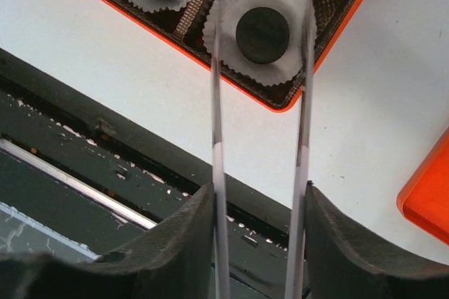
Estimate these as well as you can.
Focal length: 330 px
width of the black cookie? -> ~1.8 in.
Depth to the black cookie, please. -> ~11.2 in.
